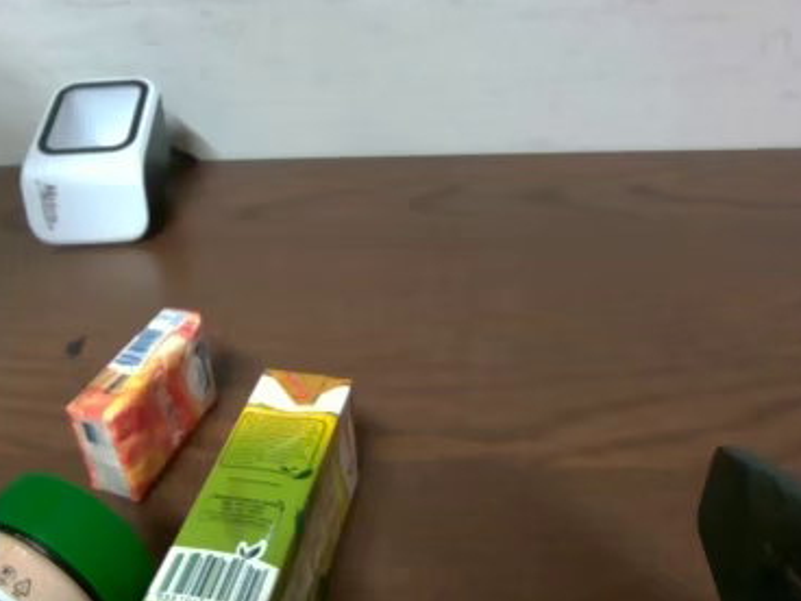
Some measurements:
Is the gripper going to be short of the green packet even after moving 4 cm in the direction it points? Write 1 for yes and 0 for no.
Answer: 1
quick check: the green packet left or right of the tool tip
Answer: left
In the wrist camera image, does the gripper need to move up or down to point straight at the green packet?
Answer: down
